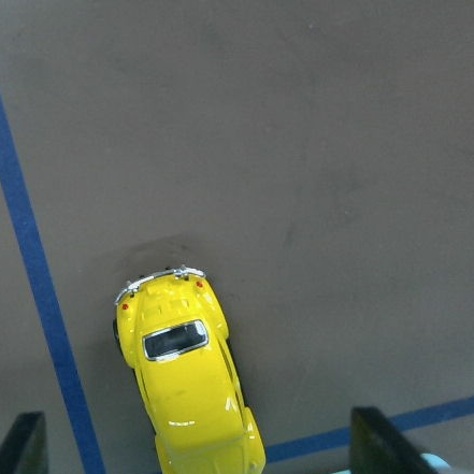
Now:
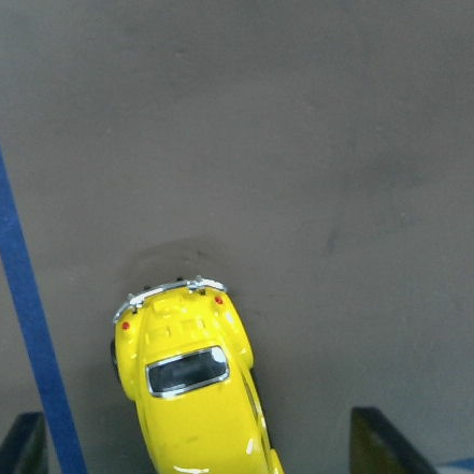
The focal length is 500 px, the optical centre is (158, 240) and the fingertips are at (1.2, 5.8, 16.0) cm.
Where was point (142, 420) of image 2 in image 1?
[141, 380]
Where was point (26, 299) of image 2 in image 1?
[42, 288]
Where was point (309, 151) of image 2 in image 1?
[268, 162]
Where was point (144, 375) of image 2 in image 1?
[141, 344]
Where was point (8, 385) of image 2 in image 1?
[28, 360]
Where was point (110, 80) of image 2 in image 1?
[108, 109]
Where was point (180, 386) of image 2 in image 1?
[170, 352]
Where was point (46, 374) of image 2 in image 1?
[60, 350]
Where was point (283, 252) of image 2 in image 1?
[251, 244]
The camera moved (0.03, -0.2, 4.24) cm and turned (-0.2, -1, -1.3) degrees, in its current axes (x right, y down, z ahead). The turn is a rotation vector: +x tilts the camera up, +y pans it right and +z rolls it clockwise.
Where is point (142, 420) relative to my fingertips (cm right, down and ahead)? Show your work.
Same point in image 1: (141, 380)
Lens distortion: small
With the camera's turn undone = (141, 380) rotated by (0.2, 1, 1.3) degrees = (147, 378)
Shift in y = 378 - 420 = -42 px
Pixels from centre = 378 - 240 = 138 px
Depth = (focal length * move down - pixels from centre * move ahead) / shift = (500 * (-0.2) - 138 * 4.24) / (-42) = (-100 - 585.12) / (-42) = -685.12 / (-42) = 16.3 cm
Right of the camera = (x - centre x) * depth / focal length = (142 - 158) * 16.3 / 500 = -0.5 cm
Down from the camera = (y - centre y) * depth / focal length = (420 - 240) * 16.3 / 500 = 5.9 cm
From the fingertips = (right, down, depth) - fingertips = (-0.5, 5.9, 16.3) - (1.2, 5.8, 16.0) = (-1.7, 0.1, 0.3) cm
Would closing now pinch that exact spot? yes
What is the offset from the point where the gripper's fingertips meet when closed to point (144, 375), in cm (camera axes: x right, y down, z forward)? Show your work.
Same point in image 1: (141, 344)
Lens distortion: small
With the camera's turn undone = (141, 344) rotated by (0.2, 1, 1.3) degrees = (147, 342)
Shift in y = 342 - 375 = -33 px
Pixels from centre = 342 - 240 = 102 px
Depth = (focal length * move down - pixels from centre * move ahead) / shift = (500 * (-0.2) - 102 * 4.24) / (-33) = (-100 - 432.48) / (-33) = -532.48 / (-33) = 16.1 cm
Right of the camera = (x - centre x) * depth / focal length = (144 - 158) * 16.1 / 500 = -0.5 cm
Down from the camera = (y - centre y) * depth / focal length = (375 - 240) * 16.1 / 500 = 4.3 cm
From the fingertips = (right, down, depth) - fingertips = (-0.5, 4.3, 16.1) - (1.2, 5.8, 16.0) = (-1.7, -1.5, 0.1) cm
Would closing now pinch that exact spot? maybe
